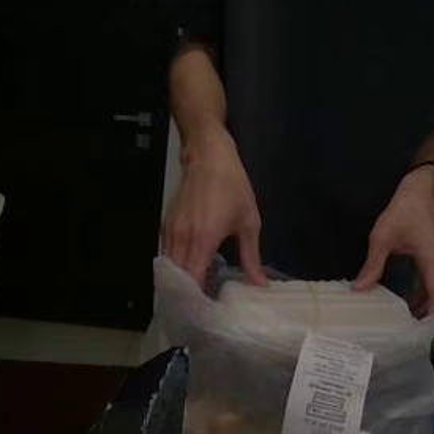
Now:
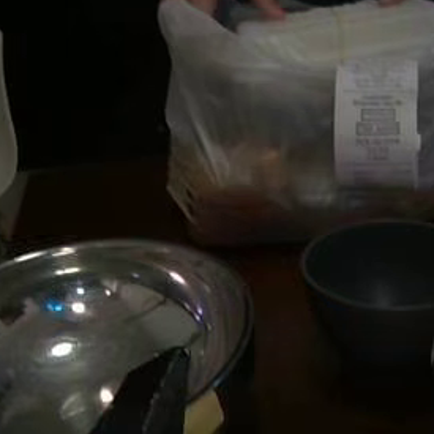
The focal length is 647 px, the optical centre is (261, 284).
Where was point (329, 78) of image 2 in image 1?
[292, 356]
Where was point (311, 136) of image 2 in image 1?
[267, 406]
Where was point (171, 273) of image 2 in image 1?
out of view
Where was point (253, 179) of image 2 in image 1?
out of view
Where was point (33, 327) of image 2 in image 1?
out of view
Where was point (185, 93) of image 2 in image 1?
[160, 338]
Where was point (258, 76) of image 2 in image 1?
[230, 343]
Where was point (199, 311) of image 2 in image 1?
out of view
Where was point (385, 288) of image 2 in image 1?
out of view
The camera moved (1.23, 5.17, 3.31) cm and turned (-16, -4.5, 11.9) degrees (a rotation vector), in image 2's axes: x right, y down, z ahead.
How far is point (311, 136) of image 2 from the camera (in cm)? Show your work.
Same point in image 1: (267, 406)
Lens distortion: small
Without the rotation = (267, 406) rotated by (16, 4.5, -11.9) degrees = (324, 216)
Shift in y = 216 - 136 = 80 px
Pixels from centre = 216 - 284 = -68 px
Depth = (focal length * move down - pixels from centre * move ahead) / shift = (647 * 5.17 - (-68) * 3.31) / 80 = (3344.99 - (-225.08)) / 80 = 3570.07 / 80 = 44.6 cm
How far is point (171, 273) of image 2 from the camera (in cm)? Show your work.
Same point in image 1: out of view, so can't triangulate
Depth ~ 34.0 cm
